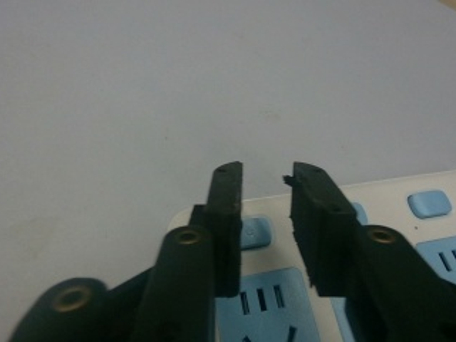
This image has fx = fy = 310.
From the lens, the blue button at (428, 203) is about 13.6 cm away.
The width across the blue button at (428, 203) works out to 1.2 cm.
